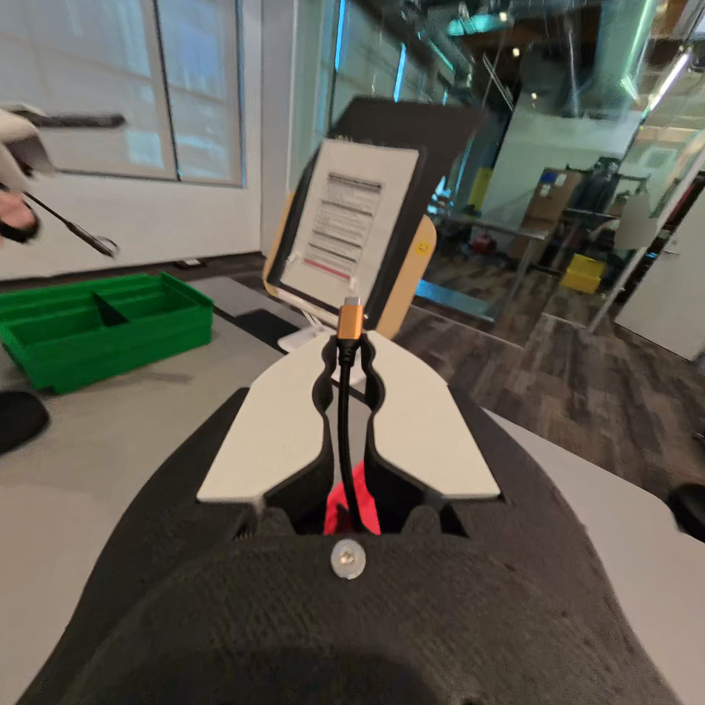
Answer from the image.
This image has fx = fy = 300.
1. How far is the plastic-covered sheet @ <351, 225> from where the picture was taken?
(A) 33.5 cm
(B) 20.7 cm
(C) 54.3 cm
(C) 54.3 cm
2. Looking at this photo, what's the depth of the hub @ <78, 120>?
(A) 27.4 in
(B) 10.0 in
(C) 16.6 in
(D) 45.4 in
(B) 10.0 in
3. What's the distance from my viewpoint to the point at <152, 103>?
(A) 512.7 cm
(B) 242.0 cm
(B) 242.0 cm
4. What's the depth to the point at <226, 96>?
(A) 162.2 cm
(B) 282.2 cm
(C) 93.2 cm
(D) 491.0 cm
(B) 282.2 cm
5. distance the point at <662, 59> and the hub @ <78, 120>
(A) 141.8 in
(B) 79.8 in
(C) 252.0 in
(C) 252.0 in
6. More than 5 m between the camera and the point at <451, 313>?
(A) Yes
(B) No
(B) No
